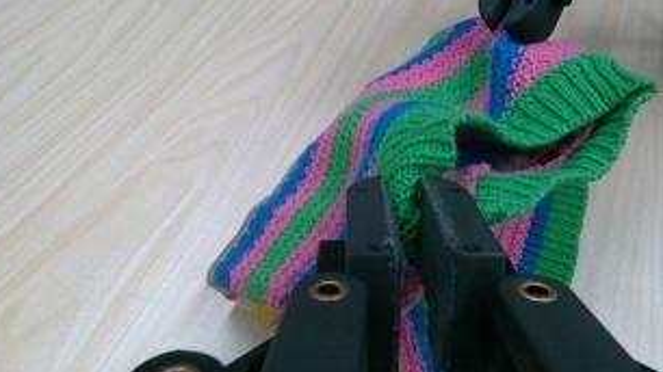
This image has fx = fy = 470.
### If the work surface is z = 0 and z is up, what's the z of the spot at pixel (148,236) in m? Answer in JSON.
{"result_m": 0.000}

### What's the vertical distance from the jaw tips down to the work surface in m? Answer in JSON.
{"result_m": 0.099}

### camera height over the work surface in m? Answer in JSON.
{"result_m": 0.195}

